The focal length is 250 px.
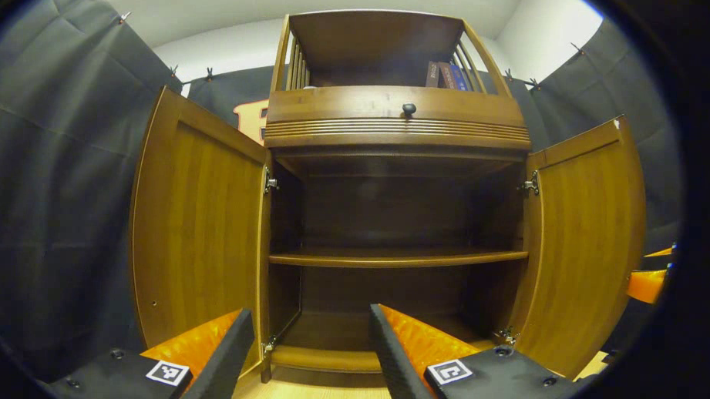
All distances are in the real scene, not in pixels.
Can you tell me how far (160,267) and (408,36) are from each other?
0.95 meters

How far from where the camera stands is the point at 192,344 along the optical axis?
81mm

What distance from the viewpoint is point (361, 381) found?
0.43 metres

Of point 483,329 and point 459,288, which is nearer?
point 483,329

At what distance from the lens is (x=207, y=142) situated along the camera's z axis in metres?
0.27

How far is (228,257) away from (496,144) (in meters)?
0.54

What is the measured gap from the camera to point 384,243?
78.7 centimetres

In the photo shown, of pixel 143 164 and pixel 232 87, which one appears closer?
pixel 143 164

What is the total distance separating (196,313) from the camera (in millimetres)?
230

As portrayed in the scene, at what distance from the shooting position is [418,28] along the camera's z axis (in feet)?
2.02

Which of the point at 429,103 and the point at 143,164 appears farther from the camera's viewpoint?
the point at 429,103

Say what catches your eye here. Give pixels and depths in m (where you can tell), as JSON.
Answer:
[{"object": "shoe cabinet", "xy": [396, 226], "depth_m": 0.790}, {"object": "single shelf", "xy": [396, 256]}, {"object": "small round knob", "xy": [408, 108], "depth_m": 0.433}]

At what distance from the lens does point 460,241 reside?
784mm

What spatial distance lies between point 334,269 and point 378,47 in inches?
35.45

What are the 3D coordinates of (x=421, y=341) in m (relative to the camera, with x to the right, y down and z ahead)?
(0.037, 0.079, 0.101)

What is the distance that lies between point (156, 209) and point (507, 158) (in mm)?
586

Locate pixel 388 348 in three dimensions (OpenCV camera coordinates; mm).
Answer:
(21, 82, 101)

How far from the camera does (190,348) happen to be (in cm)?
7.7
